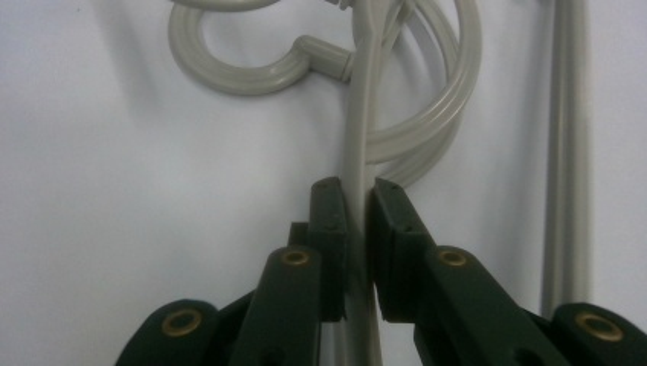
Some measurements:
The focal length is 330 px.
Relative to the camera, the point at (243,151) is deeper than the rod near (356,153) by 1.1 in.
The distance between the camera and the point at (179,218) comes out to 4.9 in.
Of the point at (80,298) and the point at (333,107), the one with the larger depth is the point at (333,107).
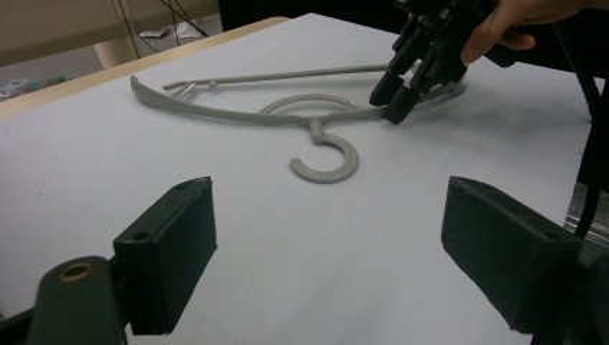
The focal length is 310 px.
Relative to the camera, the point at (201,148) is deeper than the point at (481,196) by 8.7 in.
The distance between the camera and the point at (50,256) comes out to 8.3 in.
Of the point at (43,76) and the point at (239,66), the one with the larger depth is the point at (43,76).
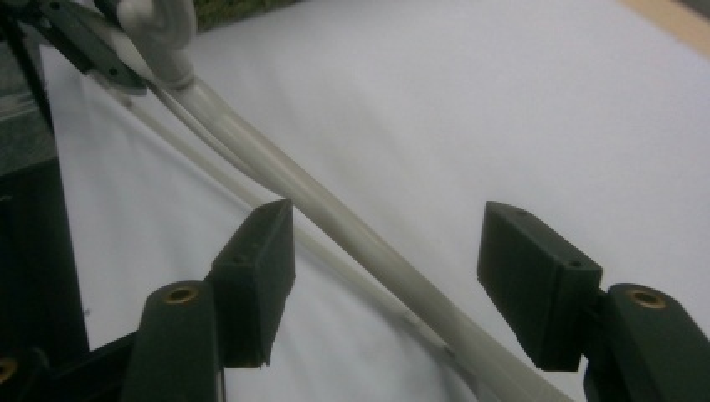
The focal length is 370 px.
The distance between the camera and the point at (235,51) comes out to 12.2 in.
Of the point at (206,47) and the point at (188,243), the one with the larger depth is the point at (206,47).
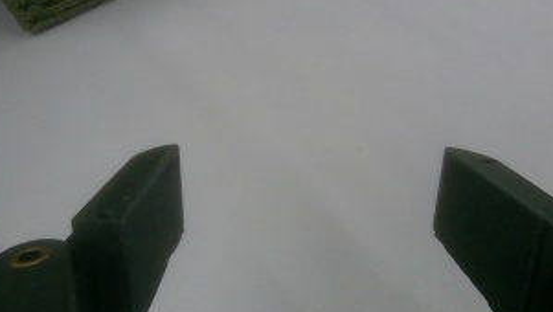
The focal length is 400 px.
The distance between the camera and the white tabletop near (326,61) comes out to 11.2 in.
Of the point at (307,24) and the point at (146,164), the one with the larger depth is the point at (307,24).
